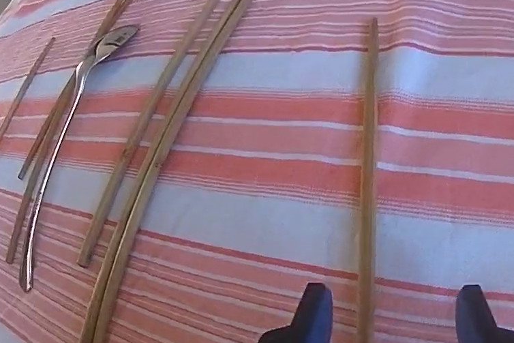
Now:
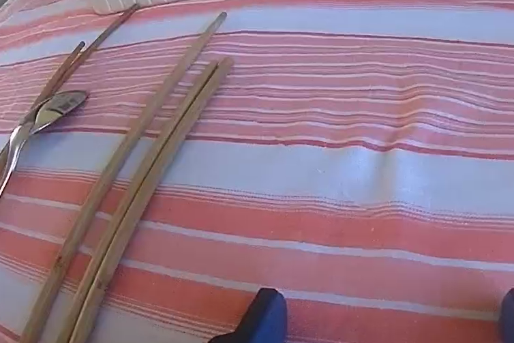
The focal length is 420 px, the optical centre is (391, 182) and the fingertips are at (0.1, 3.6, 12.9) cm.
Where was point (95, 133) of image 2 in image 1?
[147, 57]
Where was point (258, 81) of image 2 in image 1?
[277, 3]
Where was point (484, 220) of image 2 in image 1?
[447, 102]
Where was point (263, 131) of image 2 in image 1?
[280, 41]
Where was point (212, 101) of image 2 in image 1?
[241, 22]
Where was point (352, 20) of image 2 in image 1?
out of view
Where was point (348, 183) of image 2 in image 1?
[344, 77]
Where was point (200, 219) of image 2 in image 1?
[234, 110]
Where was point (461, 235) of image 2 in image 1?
[428, 113]
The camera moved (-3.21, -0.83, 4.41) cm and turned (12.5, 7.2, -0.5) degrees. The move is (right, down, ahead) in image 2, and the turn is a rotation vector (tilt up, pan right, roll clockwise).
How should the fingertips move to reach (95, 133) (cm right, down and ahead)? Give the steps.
Match in image 1: (147, 57)
Lens distortion: too large to triangulate
Depth ≈ 17.2 cm
Right of the camera ≈ -14.9 cm
Down from the camera ≈ -2.5 cm
From the fingertips = (right, down, depth) - fingertips = (-14.9, -2.5, 17.2) - (0.1, 3.6, 12.9) = (-15.0, -6.1, 4.3) cm
Between the fingers? no
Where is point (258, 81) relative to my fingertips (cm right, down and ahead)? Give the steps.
Match in image 1: (277, 3)
Lens distortion: too large to triangulate
Depth ≈ 19.1 cm
Right of the camera ≈ -6.4 cm
Down from the camera ≈ -4.9 cm
From the fingertips = (right, down, depth) - fingertips = (-6.4, -4.9, 19.1) - (0.1, 3.6, 12.9) = (-6.5, -8.5, 6.2) cm
Between the fingers? no
